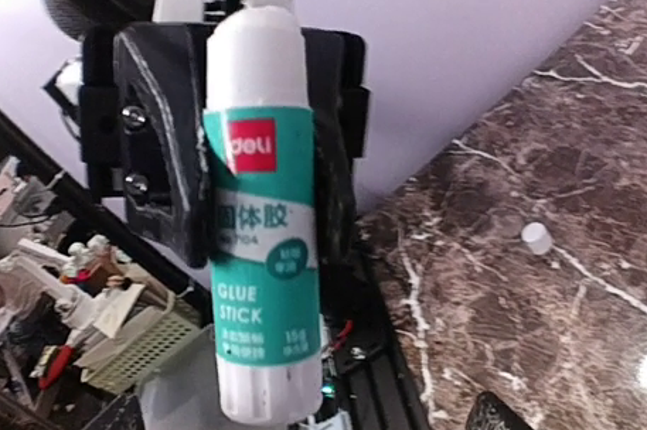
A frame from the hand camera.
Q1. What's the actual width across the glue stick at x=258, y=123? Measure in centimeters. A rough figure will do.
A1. about 2cm

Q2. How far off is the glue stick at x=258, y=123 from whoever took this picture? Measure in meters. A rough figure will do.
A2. about 0.09m

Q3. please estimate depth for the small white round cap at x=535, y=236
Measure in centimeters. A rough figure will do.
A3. about 42cm

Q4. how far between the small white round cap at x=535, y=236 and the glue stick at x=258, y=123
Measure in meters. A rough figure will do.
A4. about 0.41m

